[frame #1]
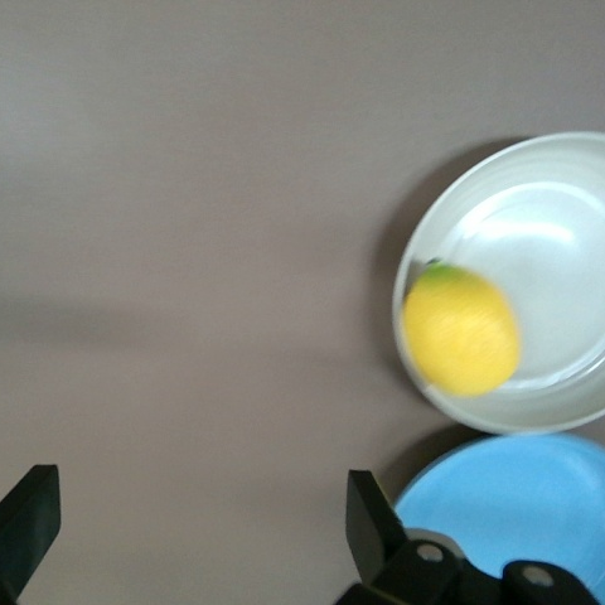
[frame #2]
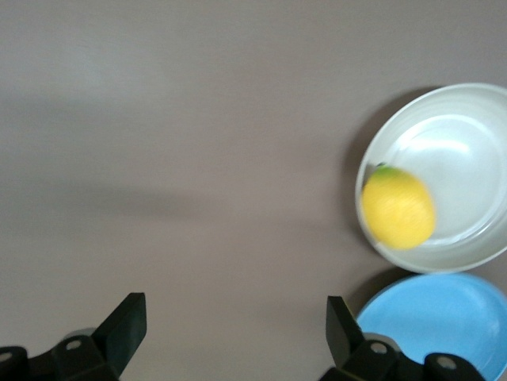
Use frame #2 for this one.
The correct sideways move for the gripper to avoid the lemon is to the left.
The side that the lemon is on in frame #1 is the right.
